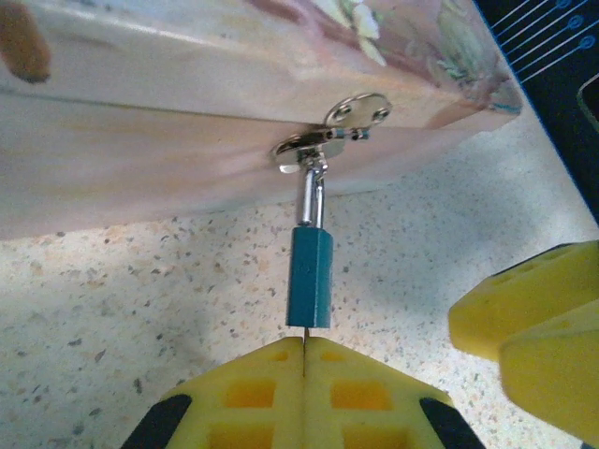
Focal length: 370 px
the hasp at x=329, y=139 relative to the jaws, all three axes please Right: 0.6 cm / up: 4.9 cm / forward: 2.9 cm.
